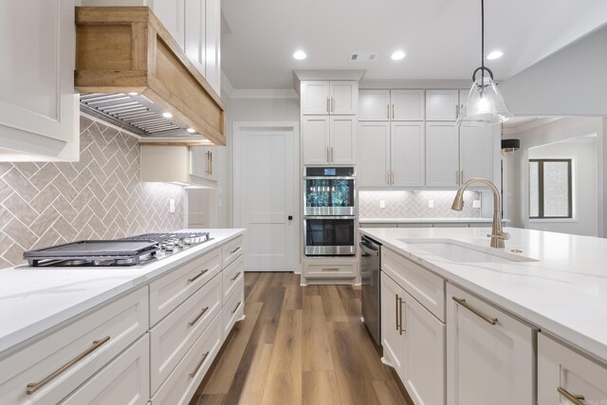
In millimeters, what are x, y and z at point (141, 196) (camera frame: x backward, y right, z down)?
(-2018, -1206, -42)

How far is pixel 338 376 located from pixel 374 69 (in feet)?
11.9

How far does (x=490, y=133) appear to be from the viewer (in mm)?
4031

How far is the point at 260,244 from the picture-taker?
435cm

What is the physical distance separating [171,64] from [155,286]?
101 centimetres

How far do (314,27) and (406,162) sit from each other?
224 centimetres

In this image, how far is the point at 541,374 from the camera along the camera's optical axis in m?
0.64

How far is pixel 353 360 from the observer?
1.95m

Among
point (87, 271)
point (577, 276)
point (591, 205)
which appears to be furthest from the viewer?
point (591, 205)

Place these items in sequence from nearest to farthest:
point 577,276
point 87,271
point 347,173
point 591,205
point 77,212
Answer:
point 577,276
point 87,271
point 77,212
point 347,173
point 591,205

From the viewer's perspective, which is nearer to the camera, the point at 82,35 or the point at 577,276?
the point at 577,276

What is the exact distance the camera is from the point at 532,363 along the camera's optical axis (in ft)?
2.17

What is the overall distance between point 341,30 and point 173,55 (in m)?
2.19

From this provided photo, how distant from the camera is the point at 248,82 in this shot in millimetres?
4000

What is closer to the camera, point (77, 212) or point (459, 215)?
point (77, 212)

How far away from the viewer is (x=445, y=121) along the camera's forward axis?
4004 millimetres

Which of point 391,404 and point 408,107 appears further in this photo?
point 408,107

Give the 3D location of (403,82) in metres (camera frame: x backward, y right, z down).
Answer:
(-3.99, 1.48, -1.76)

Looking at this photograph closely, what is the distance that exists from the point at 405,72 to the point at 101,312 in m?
4.19

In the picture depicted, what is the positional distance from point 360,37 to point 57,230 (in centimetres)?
316

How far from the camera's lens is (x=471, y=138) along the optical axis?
4.02 meters

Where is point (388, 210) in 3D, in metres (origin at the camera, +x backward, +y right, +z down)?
(-4.25, 1.34, 0.12)

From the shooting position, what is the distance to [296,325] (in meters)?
2.50
